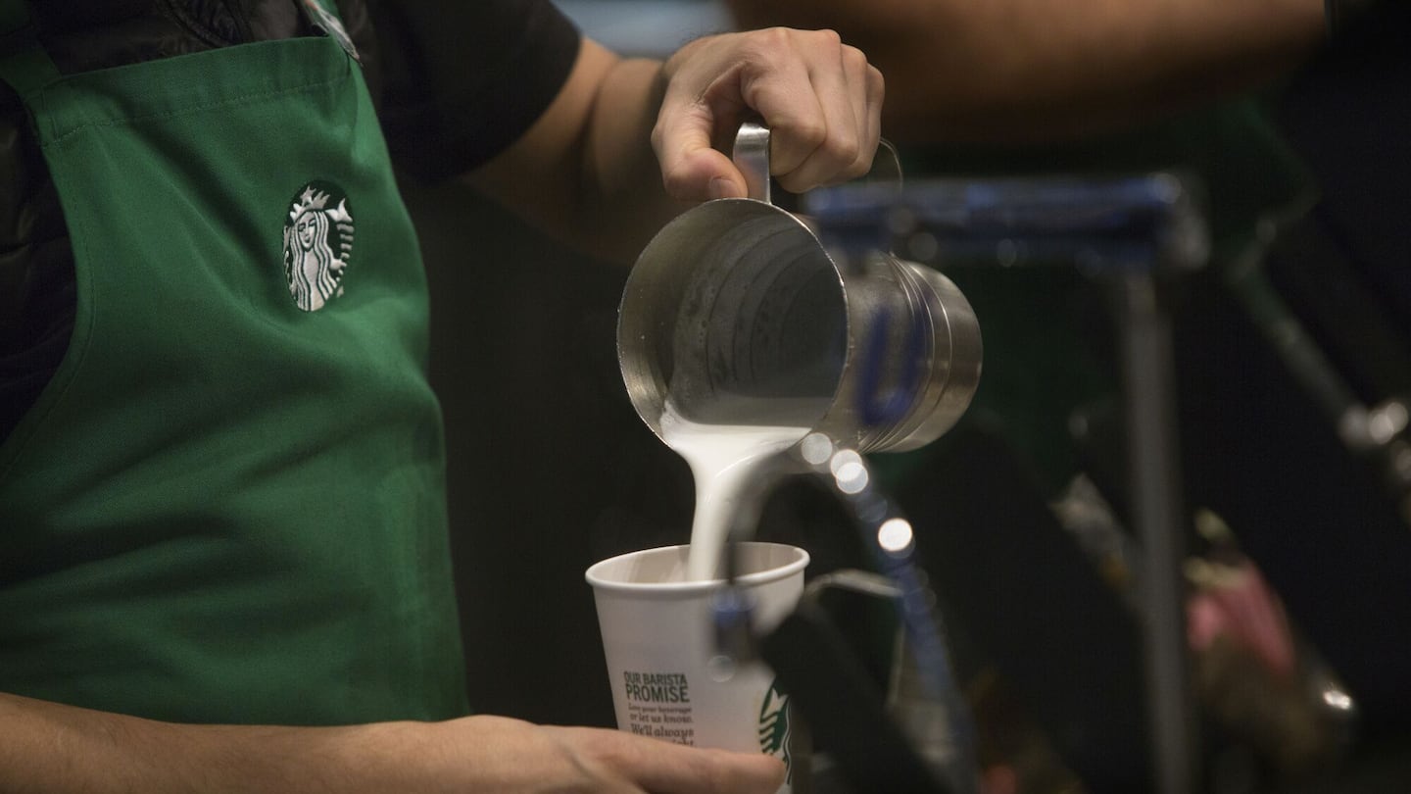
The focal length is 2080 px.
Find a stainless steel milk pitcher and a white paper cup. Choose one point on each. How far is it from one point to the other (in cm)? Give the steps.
Stainless steel milk pitcher: at (791, 326), depth ≈ 86.3 cm
White paper cup: at (688, 653), depth ≈ 80.9 cm
Offset across the image ≈ 13.6 cm
Depth offset = 86.3 − 80.9 = 5.4 cm
Straight-line distance = √(offset across the image² + depth offset²) = √(13.6² + 5.4²) = 14.6 cm
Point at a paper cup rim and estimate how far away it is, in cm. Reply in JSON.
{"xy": [699, 583], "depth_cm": 81.1}
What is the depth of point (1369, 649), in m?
0.668
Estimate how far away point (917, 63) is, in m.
0.831
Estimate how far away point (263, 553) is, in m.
0.914
